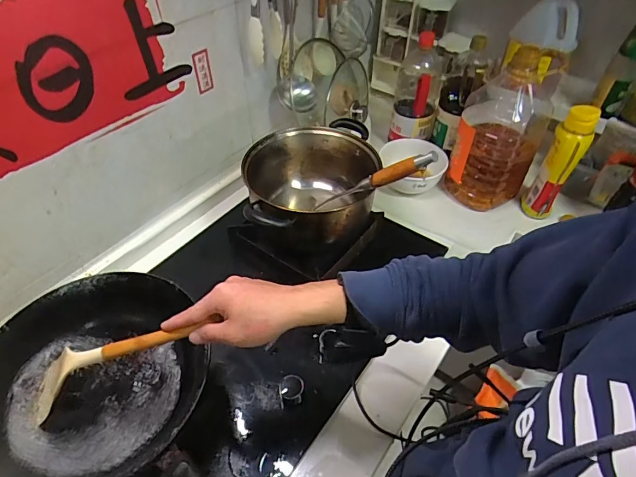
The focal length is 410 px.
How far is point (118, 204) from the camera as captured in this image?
745 mm

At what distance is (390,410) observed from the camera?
61.7 cm

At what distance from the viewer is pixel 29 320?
57.6 centimetres

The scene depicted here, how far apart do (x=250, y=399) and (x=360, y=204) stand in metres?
0.357

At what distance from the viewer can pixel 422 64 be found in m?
1.004

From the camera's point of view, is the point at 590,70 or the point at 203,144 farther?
the point at 590,70

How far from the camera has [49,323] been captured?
1.937 feet

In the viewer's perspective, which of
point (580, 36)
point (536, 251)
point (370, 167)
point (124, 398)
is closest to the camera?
point (536, 251)

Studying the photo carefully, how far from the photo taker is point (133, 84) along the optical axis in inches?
26.19

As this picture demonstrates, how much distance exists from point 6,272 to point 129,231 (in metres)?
0.206

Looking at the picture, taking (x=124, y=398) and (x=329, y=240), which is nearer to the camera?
(x=124, y=398)

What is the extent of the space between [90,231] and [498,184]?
0.808m

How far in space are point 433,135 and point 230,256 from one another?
59.6 centimetres

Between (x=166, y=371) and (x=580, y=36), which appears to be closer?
(x=166, y=371)

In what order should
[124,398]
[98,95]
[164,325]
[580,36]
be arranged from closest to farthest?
[164,325] → [124,398] → [98,95] → [580,36]

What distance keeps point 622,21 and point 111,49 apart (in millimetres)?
1033

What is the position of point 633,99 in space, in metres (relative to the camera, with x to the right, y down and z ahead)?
(0.691, -0.305, 0.889)

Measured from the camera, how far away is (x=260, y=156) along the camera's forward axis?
797 millimetres

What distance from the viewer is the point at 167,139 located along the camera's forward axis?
30.17 inches

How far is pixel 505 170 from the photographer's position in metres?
0.845

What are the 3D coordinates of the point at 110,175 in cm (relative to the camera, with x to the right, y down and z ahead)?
(-36.1, -10.9, 70.4)

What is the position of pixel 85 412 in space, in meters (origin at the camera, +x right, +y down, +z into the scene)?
(-0.316, 0.236, 0.551)

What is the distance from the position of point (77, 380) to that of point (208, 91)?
54.8cm
